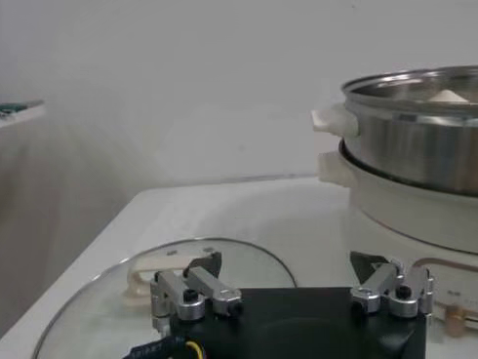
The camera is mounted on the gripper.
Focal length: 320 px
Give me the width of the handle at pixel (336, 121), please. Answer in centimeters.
4.7
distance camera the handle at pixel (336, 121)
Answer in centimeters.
33.1
